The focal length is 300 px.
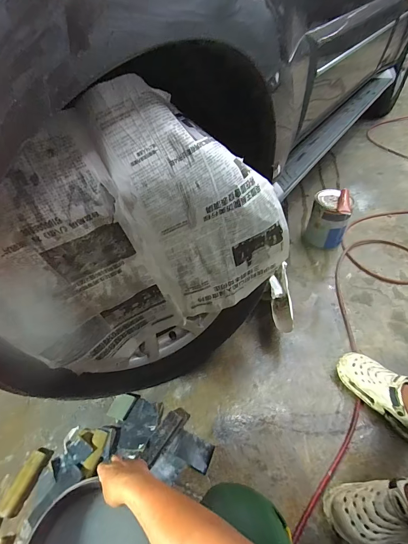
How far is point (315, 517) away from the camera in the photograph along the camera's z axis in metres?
0.730

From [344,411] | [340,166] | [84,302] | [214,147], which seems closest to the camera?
[214,147]

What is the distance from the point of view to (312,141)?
134.1 centimetres

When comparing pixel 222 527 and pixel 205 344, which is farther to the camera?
pixel 205 344

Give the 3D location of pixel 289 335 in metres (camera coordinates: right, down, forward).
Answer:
(0.303, 0.224, 1.065)

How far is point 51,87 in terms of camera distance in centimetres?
30.0

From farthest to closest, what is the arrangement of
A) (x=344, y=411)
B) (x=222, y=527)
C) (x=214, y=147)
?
(x=344, y=411) → (x=214, y=147) → (x=222, y=527)

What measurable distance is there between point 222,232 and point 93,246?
26.1 centimetres

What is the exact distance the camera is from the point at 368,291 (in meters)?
1.229

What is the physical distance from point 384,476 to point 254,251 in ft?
2.218

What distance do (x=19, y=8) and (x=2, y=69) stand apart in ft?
0.171

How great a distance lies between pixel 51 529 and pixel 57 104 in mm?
740

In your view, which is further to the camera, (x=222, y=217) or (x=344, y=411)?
(x=344, y=411)

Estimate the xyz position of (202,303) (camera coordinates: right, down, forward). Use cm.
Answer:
(-0.4, 8.1, 78.3)

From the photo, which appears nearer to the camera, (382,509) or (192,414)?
(382,509)

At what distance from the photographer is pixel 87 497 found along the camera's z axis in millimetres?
627

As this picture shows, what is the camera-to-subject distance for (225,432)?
34.07 inches

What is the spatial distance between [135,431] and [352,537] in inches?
22.61

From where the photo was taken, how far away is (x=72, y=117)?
0.445 m

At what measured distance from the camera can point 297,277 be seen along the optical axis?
1.282m

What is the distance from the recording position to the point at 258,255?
0.734 metres

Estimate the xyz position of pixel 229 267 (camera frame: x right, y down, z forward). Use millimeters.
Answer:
(60, -12, 713)

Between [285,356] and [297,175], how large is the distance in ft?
2.261
